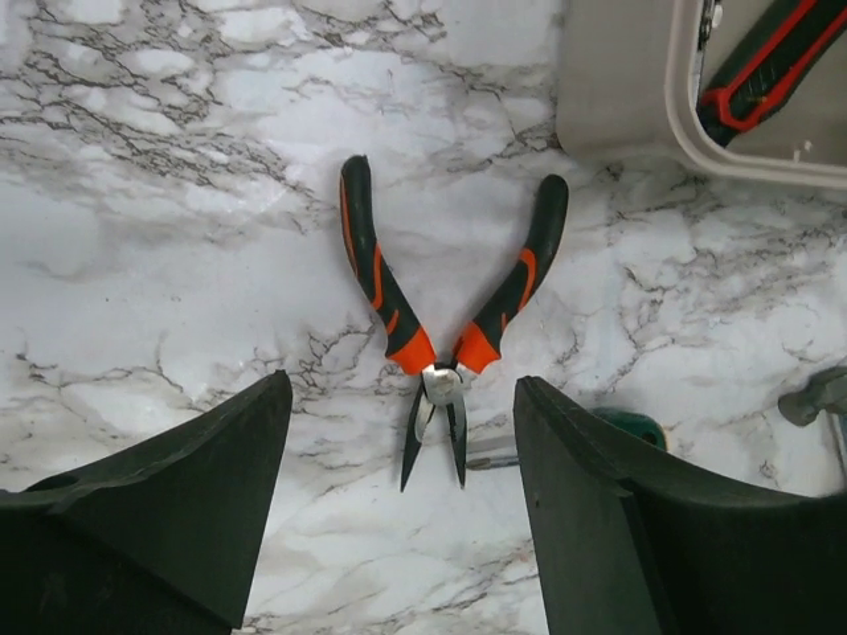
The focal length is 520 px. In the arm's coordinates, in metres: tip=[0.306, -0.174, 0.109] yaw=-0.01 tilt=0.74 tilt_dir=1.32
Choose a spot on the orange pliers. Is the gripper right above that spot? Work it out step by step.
Orange pliers: at (442, 367)
Spot straight below the gripper: (369, 333)
Error right in the picture: about 0.031 m
Error up in the picture: about -0.016 m
Picture right, in the arm's axes = (cos(yaw), sin(yaw)) = (cos(-0.01), sin(-0.01)) = (1.000, -0.010)
Picture up, in the arm's axes = (-sin(yaw), cos(yaw)) = (0.010, 1.000)
Move = error right * picture right + error up * picture up = 0.031 * (1.000, -0.010) + (-0.016) * (0.010, 1.000) = (0.031, -0.016) m
Target = tip + move = (0.306, -0.174) + (0.031, -0.016) = (0.337, -0.190) m
Length of the move = sqrt(0.031^2 + (-0.016)^2) = 0.035 m
Lined up (within 0.02 m)? 0.035 >= 0.02, so no
